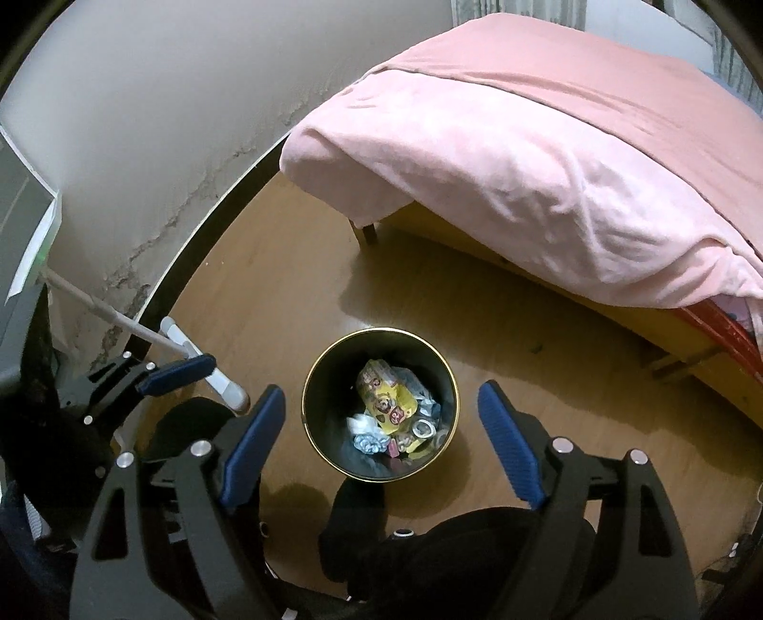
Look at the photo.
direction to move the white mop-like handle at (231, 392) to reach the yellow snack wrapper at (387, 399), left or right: right
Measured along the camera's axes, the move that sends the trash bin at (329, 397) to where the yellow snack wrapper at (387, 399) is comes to 10.7 centimeters to the right, 0.6 centimeters down and 1.1 centimeters forward.
